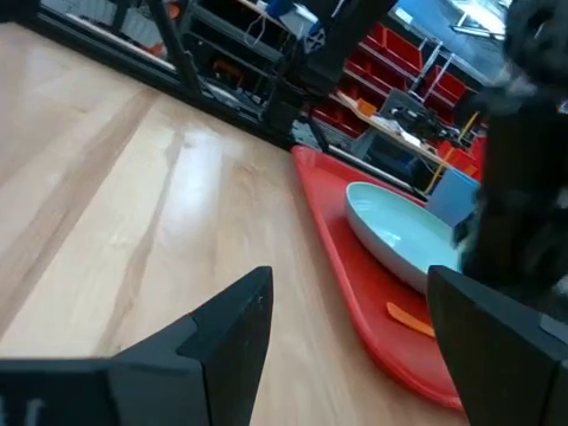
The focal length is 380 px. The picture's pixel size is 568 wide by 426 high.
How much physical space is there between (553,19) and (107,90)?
43.5 centimetres

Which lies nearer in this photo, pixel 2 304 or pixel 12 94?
pixel 2 304

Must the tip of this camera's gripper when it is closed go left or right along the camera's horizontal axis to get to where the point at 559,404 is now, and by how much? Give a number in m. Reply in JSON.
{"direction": "right", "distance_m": 0.023}

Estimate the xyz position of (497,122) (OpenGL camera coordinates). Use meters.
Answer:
(0.145, 0.061, -0.249)

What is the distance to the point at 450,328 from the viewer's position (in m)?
0.088

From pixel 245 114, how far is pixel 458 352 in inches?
21.55

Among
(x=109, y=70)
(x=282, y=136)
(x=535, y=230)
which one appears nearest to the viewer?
(x=535, y=230)

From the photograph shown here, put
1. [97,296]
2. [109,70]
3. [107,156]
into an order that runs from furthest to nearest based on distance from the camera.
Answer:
[109,70] > [107,156] > [97,296]

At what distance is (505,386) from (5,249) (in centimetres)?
23.0

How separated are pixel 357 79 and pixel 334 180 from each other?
3563 millimetres

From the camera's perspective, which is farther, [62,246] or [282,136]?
[282,136]

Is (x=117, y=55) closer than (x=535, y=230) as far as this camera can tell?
No

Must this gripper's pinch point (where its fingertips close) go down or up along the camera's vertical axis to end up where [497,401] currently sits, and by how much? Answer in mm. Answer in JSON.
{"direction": "down", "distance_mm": 17}

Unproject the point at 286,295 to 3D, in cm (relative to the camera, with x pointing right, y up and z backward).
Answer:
(0.3, -6.2, -28.9)

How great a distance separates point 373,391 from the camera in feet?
0.805

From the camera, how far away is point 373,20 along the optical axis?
50.3 centimetres

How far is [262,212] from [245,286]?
29.9 cm

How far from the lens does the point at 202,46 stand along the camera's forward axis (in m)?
3.663

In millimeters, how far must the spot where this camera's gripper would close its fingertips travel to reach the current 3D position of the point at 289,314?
173

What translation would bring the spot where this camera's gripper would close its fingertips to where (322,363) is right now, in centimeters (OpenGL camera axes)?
(0.7, -7.9, -13.8)

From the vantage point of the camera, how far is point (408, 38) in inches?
166.44

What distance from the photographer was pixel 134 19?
2311mm

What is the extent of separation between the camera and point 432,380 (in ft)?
0.919

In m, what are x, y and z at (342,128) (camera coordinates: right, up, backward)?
(0.595, 0.850, -3.818)

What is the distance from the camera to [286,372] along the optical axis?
22.6cm

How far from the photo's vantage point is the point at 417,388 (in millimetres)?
244

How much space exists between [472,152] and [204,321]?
3.041 meters
